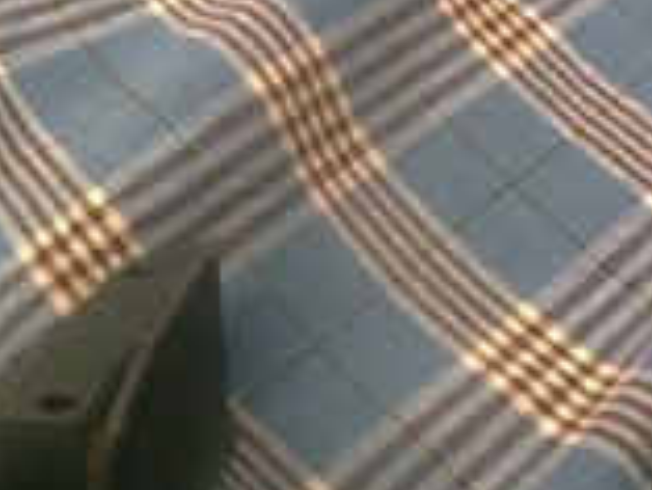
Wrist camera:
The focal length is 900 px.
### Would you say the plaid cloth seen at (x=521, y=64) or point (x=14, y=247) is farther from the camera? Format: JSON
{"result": "plaid cloth seen at (x=521, y=64)"}

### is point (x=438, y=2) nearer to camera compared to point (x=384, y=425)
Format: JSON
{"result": false}

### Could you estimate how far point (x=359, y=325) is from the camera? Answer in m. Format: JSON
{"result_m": 0.117}

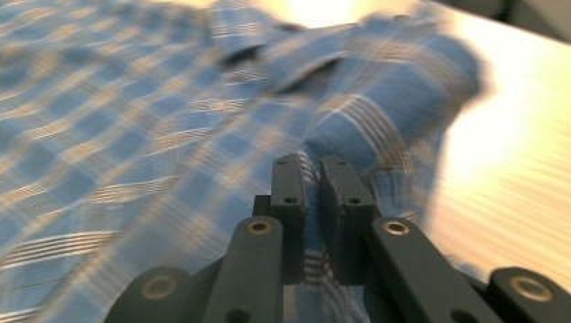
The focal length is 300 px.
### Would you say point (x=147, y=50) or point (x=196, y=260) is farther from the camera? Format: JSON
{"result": "point (x=147, y=50)"}

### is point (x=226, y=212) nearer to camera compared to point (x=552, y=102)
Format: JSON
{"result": true}

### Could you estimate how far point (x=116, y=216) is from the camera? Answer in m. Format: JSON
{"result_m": 0.175}

